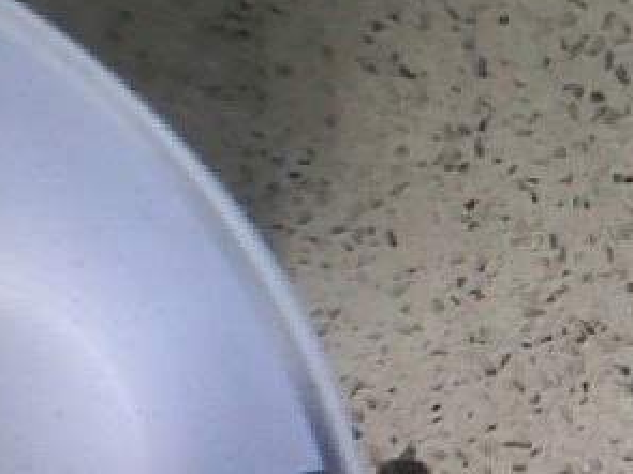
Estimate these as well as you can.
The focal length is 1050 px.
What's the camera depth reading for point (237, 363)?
It's roughly 0.137 metres from the lens.

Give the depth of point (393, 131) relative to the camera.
It's roughly 0.181 metres from the lens.

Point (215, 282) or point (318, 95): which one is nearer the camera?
point (215, 282)

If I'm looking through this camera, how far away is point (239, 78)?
Roughly 0.182 metres from the viewpoint.

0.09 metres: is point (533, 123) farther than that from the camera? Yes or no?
yes

